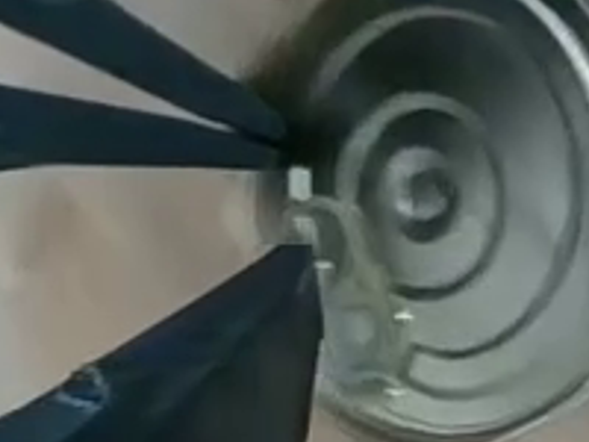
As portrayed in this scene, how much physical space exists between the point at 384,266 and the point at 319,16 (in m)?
0.044

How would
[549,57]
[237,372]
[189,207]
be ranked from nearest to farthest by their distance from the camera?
[237,372], [549,57], [189,207]

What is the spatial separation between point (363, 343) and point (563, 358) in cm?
3.6

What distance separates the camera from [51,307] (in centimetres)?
29.9

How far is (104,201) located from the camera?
28.1cm

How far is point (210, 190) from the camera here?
0.250m

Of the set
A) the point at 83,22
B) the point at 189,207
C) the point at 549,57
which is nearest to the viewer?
the point at 549,57

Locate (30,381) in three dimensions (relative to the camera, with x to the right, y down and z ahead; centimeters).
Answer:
(-7.4, 4.6, 30.7)

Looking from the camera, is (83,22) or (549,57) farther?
(83,22)

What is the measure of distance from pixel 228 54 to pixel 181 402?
0.179 meters

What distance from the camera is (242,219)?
0.242 m

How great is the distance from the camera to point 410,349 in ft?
0.509

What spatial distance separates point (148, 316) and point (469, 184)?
140 mm

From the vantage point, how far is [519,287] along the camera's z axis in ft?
0.464

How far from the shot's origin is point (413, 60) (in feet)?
0.503

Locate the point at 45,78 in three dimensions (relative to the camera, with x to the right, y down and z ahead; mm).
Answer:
(-71, -42, 299)

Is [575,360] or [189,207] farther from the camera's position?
[189,207]

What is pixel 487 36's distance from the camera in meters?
0.143

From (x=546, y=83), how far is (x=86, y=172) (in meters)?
0.177

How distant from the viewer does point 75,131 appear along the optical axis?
0.544ft

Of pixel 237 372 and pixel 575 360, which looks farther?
pixel 575 360

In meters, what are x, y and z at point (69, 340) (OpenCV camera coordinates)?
(-0.061, 0.033, 0.293)

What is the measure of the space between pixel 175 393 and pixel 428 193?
0.085 m
